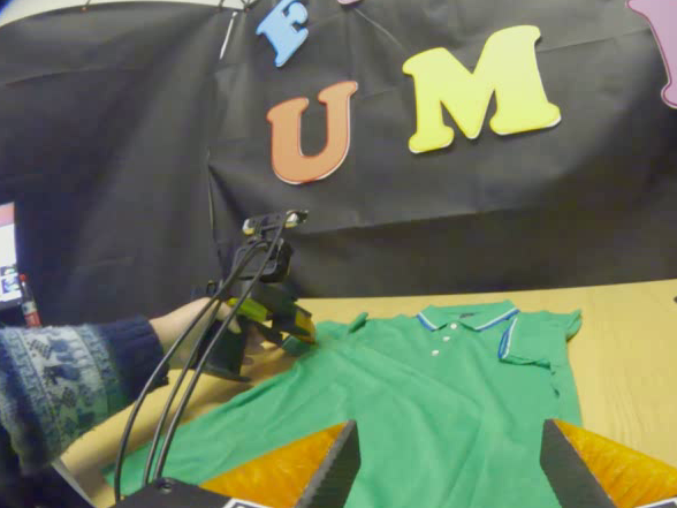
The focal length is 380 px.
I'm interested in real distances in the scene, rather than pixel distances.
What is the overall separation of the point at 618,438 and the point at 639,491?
0.208m

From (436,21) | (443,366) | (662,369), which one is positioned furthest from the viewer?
(436,21)

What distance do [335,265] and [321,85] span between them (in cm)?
57.0

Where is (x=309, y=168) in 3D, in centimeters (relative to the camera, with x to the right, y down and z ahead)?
(-8.7, -25.4, 96.4)

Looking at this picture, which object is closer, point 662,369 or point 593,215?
point 662,369

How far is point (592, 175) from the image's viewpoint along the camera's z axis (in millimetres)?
543

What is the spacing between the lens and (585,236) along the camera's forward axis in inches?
22.70

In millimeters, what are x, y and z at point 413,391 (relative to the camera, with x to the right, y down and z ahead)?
(73, 166, 363)

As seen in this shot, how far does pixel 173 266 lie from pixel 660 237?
3.999ft

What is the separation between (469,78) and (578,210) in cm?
40.3

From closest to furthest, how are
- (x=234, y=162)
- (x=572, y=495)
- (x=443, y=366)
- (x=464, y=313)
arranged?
(x=572, y=495)
(x=443, y=366)
(x=464, y=313)
(x=234, y=162)

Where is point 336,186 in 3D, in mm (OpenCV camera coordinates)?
(-10, -192, 918)

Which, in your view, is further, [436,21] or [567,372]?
[436,21]

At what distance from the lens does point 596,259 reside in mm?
571

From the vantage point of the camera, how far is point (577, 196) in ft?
1.870

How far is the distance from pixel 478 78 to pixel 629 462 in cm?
81.2

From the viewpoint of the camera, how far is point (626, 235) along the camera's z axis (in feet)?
1.726

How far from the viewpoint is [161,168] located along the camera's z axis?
3.359 ft

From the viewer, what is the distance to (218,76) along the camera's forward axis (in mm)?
1168

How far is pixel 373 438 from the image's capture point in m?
0.298

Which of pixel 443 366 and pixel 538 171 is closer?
pixel 443 366

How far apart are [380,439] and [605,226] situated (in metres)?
0.582

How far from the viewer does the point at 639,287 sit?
1.571 feet
